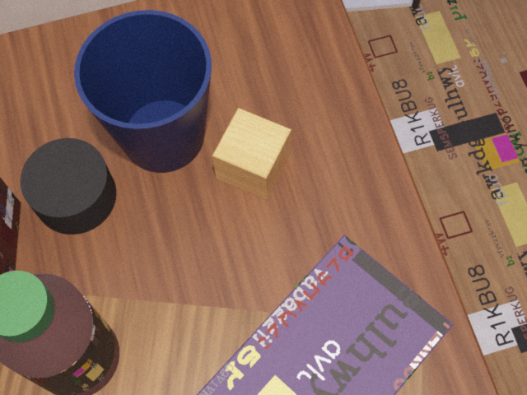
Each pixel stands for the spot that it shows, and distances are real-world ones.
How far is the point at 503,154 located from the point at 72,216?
1128mm

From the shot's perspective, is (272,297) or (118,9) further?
(118,9)

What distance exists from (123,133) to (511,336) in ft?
3.42

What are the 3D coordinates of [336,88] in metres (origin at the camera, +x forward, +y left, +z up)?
(0.532, -0.049, 0.073)

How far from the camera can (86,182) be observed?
1.562ft

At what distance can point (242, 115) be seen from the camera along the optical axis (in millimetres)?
485

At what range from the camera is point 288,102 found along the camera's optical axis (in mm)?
528

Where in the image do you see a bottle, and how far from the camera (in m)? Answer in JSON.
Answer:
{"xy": [54, 335], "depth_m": 0.370}

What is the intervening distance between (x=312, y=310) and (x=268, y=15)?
0.822ft

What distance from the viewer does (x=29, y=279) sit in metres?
0.36

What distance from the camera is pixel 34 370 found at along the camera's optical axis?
37.8cm

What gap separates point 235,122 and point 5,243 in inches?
6.07

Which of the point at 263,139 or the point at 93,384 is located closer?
the point at 93,384

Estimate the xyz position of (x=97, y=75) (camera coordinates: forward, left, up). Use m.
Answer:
(0.468, 0.098, 0.072)

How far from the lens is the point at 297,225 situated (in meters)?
0.49

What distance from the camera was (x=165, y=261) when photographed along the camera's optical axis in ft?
1.60

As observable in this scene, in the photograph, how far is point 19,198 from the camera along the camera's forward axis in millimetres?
506

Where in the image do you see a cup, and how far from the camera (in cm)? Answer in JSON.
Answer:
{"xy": [147, 86], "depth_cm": 51.2}

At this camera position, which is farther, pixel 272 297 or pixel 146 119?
pixel 146 119
